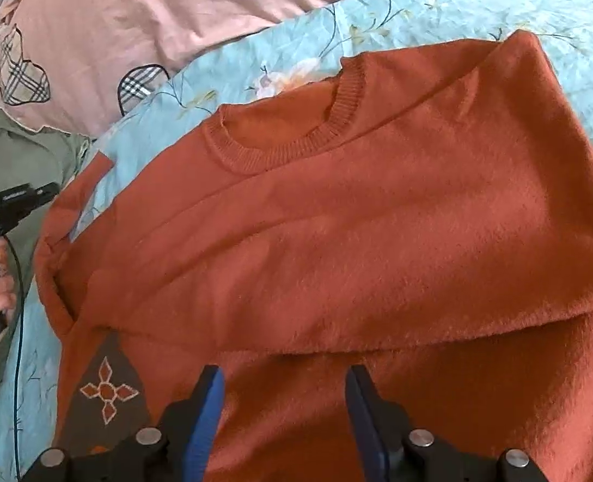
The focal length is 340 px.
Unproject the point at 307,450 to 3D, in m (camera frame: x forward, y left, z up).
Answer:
(0.131, -0.006, -0.094)

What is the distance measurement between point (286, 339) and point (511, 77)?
0.226 metres

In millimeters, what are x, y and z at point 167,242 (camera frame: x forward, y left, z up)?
(275, 110, 1)

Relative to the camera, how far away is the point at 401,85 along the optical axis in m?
0.238

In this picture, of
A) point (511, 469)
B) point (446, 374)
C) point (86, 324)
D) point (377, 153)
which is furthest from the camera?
point (86, 324)

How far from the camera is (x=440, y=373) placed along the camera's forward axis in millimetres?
124

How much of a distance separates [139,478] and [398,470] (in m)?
0.060

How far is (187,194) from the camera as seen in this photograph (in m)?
0.313

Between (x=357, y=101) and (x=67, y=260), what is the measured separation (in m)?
0.425

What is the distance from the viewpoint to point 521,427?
84 mm

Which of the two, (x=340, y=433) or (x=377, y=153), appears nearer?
(x=340, y=433)

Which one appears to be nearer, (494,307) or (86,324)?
(494,307)

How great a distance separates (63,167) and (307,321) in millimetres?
640

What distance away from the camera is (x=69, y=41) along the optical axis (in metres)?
0.390

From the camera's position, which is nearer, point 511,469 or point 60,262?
point 511,469

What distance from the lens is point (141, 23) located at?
38.4 cm

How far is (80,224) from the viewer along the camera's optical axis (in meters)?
0.442

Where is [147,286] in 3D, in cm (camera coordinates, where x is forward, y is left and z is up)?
(25.2, 12.1, -3.4)

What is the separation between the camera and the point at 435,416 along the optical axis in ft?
0.368

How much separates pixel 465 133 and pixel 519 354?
147 millimetres

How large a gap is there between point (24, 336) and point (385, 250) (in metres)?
0.557

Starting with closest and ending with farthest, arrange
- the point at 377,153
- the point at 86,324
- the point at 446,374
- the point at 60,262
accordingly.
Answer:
the point at 446,374
the point at 377,153
the point at 86,324
the point at 60,262

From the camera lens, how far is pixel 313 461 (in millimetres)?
124
